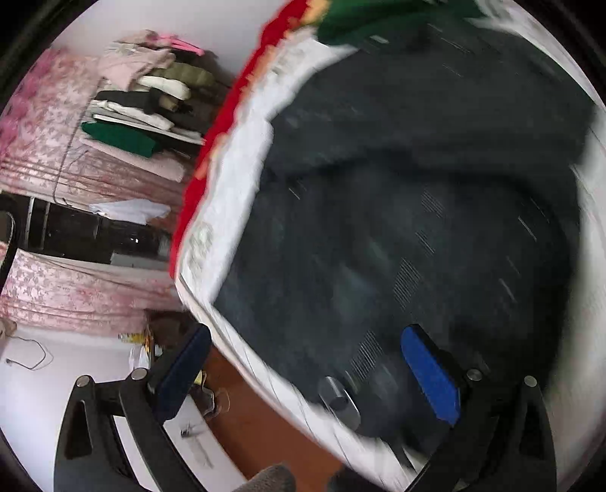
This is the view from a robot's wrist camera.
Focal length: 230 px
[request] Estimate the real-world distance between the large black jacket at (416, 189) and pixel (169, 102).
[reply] 149.5 cm
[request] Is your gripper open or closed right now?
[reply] My gripper is open, with its two fingers spread well apart.
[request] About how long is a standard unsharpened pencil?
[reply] A standard unsharpened pencil is about 19 centimetres long.
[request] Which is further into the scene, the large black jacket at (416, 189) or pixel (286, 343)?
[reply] pixel (286, 343)
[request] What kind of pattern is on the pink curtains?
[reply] A floral pattern
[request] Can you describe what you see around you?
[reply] I'm looking down at a bed-like surface with a large dark garment or cloth spread across a white cover. To the left there is a pile of folded clothes and some pink curtains, and a reddish-brown floor shows below. The view is tilted and partly blurred.
